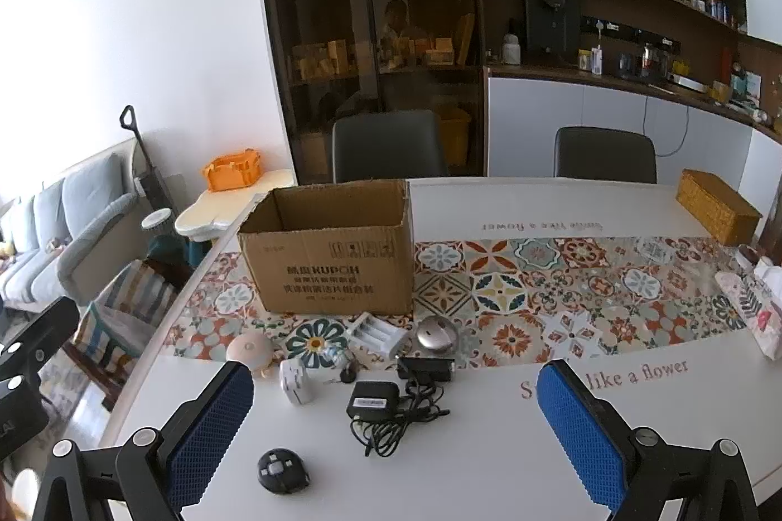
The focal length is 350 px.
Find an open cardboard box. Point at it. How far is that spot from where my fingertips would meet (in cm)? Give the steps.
Where the fingertips would meet: at (398, 360), depth ≈ 12.9 cm
Open cardboard box: at (334, 261), depth ≈ 44.2 cm
Ahead = object depth − fingertip depth = 44.2 − 12.9 = 31.3 cm
Right of the fingertips ≈ -7.9 cm
Down from the fingertips ≈ -4.2 cm
Total distance = √(ahead² + right² + down²) = √(31.3² + (-7.9)² + (-4.2)²) = 32.6 cm
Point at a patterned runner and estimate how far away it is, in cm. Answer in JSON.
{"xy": [558, 295], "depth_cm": 50.1}
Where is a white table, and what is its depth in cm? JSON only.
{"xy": [474, 485], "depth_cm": 29.4}
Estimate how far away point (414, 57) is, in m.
1.252
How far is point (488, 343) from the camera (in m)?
0.443
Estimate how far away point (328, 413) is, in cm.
38.1
